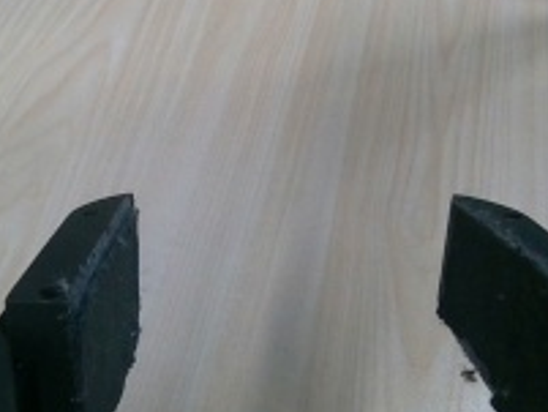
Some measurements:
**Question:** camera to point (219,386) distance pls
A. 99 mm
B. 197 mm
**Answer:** B

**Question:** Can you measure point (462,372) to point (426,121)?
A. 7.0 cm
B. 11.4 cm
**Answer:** B

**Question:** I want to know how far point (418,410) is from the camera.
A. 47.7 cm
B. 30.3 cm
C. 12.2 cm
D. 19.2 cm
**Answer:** D

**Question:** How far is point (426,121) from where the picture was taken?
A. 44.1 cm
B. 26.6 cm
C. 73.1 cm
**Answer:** B

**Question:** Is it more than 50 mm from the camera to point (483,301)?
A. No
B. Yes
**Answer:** B

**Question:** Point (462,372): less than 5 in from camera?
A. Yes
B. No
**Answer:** B

